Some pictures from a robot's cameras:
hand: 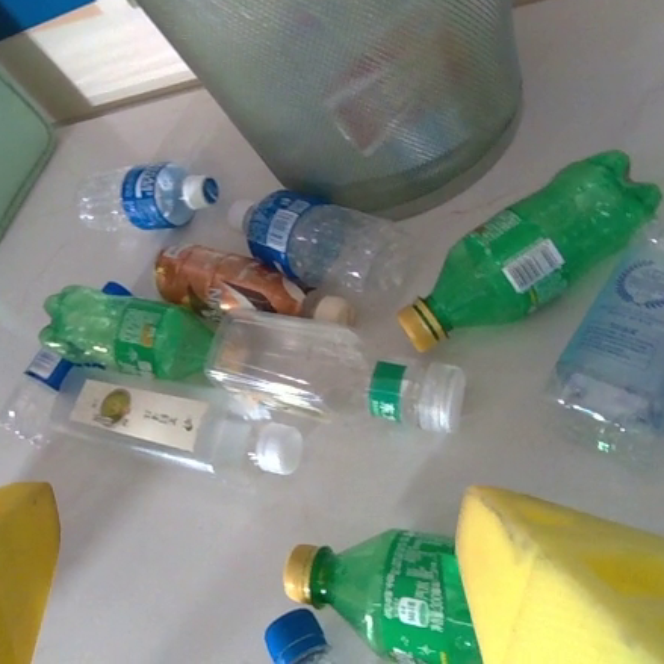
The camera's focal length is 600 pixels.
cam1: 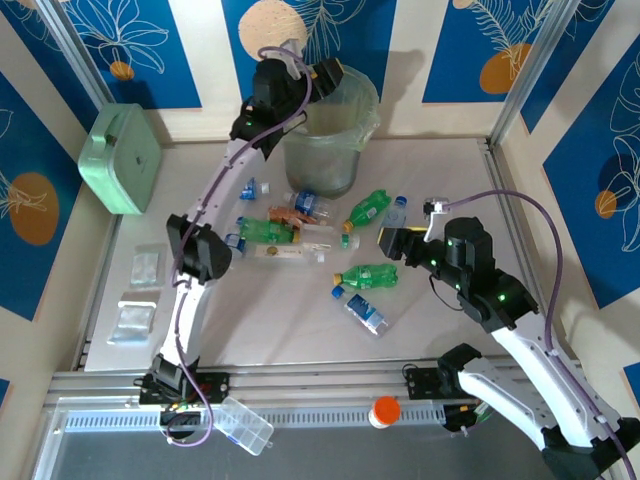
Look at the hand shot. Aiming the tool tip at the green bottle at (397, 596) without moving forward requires 0.066 m to the right and 0.172 m down.
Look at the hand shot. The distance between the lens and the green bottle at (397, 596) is 0.273 m.
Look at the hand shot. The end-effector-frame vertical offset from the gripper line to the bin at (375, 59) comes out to 0.043 m up.
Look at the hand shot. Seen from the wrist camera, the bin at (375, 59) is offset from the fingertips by 0.070 m to the right.
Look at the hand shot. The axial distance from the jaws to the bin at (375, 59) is 0.305 m.
